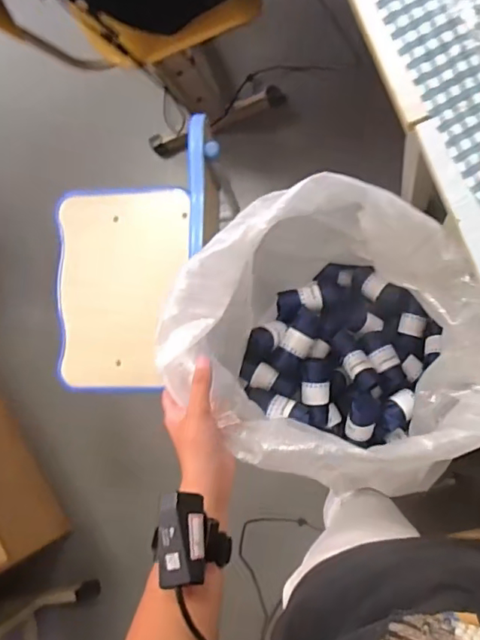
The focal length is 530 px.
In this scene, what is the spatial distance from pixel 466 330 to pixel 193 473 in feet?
1.17

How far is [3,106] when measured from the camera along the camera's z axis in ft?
5.86

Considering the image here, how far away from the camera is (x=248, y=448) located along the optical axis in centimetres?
51.7

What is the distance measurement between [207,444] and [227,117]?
1.09m

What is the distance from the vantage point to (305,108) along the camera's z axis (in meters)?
1.40

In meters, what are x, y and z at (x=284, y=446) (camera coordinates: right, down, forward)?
(0.048, 0.126, 0.509)

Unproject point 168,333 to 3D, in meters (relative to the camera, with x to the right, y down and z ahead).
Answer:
(-0.064, 0.016, 0.544)

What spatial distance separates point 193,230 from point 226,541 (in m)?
0.40

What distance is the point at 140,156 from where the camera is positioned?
2201 mm

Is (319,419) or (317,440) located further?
(319,419)

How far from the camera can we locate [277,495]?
1103mm

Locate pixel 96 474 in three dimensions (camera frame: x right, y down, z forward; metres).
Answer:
(-0.395, 0.455, 1.596)

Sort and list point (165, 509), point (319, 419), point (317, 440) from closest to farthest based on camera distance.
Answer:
point (165, 509) < point (317, 440) < point (319, 419)

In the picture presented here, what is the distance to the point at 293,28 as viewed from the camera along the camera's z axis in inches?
52.84

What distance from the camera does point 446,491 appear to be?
3.890 feet

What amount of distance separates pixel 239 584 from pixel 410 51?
0.76m

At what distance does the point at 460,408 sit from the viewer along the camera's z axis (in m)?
0.63

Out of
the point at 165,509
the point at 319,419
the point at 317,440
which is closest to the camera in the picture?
the point at 165,509

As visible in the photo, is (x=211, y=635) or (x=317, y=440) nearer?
(x=211, y=635)

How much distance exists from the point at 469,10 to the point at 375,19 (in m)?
0.10

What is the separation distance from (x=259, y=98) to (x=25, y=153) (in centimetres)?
88.5

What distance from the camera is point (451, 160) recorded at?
0.58 m
